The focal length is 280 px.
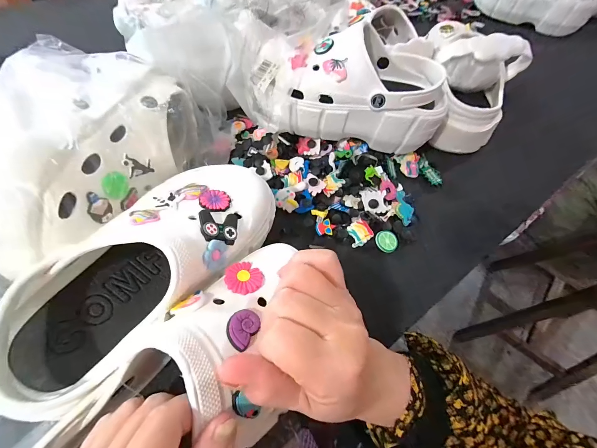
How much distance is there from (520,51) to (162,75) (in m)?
0.443

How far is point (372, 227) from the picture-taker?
337 millimetres

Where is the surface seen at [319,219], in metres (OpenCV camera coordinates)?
(0.025, -0.006, 0.341)

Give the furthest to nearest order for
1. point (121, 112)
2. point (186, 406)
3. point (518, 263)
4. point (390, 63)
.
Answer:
point (518, 263), point (390, 63), point (121, 112), point (186, 406)

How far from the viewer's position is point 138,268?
0.234 meters

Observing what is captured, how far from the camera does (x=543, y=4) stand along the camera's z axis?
0.651 metres

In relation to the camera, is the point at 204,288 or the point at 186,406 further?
the point at 204,288

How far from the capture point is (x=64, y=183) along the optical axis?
22.7cm

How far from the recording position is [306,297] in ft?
0.539

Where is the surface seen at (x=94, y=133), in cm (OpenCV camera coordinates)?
(-18.4, -8.2, 25.0)

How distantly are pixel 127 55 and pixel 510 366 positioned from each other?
1.360 metres

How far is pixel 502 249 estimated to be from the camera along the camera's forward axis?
1.209m

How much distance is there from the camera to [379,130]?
36.1 centimetres

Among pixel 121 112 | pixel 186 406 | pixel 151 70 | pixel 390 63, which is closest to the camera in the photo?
pixel 186 406

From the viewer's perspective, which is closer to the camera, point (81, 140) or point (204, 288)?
point (204, 288)

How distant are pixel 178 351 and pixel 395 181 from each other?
1.049 feet

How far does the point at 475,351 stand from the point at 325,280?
117.4cm

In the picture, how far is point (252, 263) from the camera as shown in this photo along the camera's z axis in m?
0.224

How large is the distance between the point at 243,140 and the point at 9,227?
272mm

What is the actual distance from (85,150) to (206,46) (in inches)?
7.56

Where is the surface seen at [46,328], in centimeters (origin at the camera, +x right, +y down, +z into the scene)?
(-18.0, 7.5, 19.8)

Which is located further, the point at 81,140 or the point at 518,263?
the point at 518,263

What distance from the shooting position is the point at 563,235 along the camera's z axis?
1.246 metres
